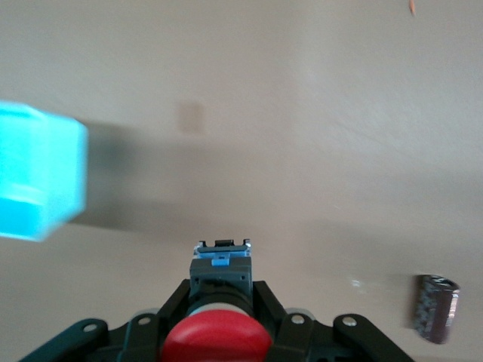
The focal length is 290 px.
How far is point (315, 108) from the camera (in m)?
0.280
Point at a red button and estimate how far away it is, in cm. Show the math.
Position in the image: (216, 339)
Edges: (167, 334), (269, 334)
Size in pixels = 269 − 167 = 102 px
Physical size ≈ 3.6 cm
Depth = focal length × physical size / size in pixels = 290 × 3.6 / 102 = 10.2 cm
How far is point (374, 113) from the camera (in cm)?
27.9
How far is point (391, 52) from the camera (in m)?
0.270
